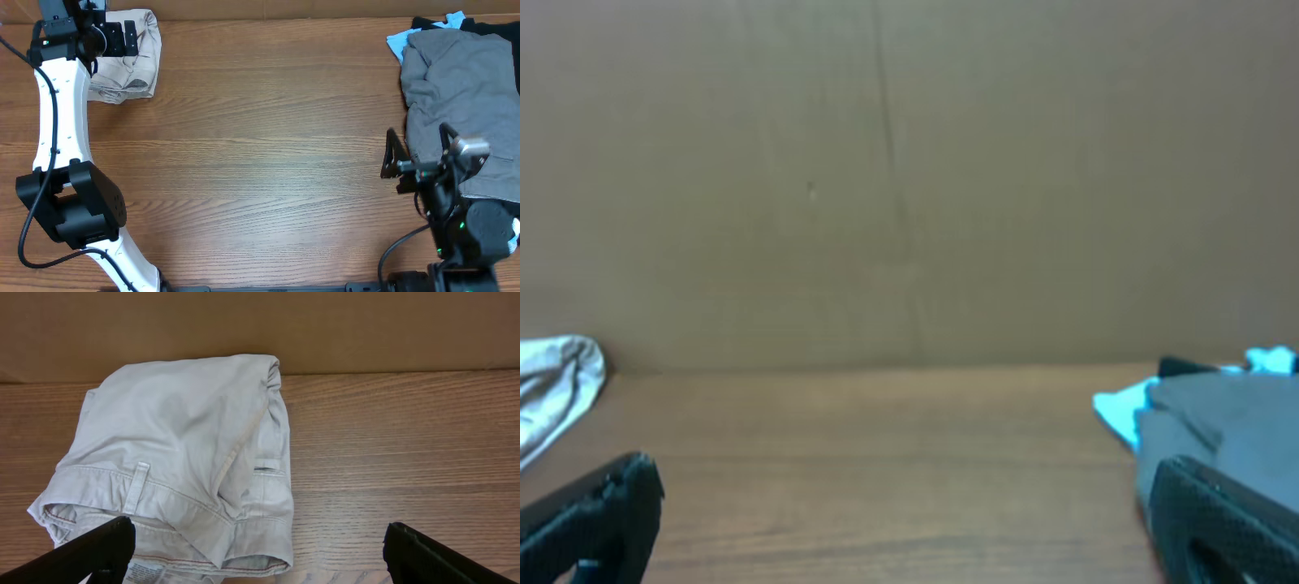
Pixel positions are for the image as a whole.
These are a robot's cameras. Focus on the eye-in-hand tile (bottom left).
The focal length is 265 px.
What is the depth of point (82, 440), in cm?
27.8
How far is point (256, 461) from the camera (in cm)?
29.8
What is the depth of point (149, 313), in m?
0.26
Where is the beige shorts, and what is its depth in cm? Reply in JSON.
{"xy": [179, 455], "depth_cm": 29.4}
